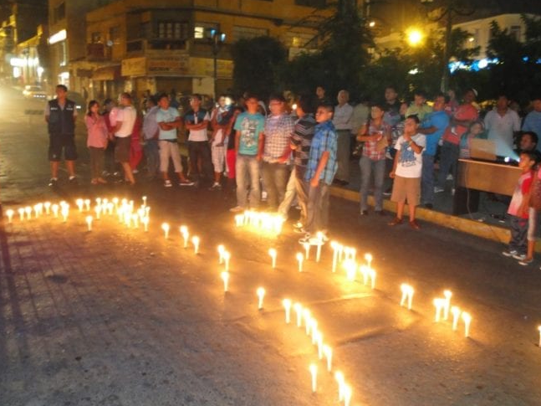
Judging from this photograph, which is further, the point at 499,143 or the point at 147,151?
the point at 147,151

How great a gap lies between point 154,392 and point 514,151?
9273 millimetres

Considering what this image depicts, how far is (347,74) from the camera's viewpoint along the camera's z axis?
19428 mm

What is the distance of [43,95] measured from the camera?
48.1 meters

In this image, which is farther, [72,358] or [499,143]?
[499,143]

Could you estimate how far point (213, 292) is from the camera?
594cm

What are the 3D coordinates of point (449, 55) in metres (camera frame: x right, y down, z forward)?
(4.82, -3.96, 14.90)

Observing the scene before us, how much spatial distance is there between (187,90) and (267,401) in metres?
38.0

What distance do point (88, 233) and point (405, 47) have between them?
16.3m

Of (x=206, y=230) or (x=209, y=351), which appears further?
(x=206, y=230)

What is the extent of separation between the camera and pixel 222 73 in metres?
39.6

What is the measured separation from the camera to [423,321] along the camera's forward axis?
5.36m

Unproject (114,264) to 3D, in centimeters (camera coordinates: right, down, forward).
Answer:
(-192, 76, 681)

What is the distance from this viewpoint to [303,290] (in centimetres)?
607

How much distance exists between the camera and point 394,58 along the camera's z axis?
1693 cm

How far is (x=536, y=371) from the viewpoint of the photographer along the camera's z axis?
4467 millimetres

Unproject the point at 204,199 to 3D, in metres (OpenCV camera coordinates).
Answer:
(-1.32, -0.07, 11.10)

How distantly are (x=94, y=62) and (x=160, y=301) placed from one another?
4459 centimetres

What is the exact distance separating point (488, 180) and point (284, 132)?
3374 millimetres

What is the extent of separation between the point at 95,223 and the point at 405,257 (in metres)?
4.85

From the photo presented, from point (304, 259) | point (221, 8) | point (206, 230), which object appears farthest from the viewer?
point (221, 8)

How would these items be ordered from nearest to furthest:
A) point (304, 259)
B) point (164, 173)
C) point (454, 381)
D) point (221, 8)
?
point (454, 381) < point (304, 259) < point (164, 173) < point (221, 8)

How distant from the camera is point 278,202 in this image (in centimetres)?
961
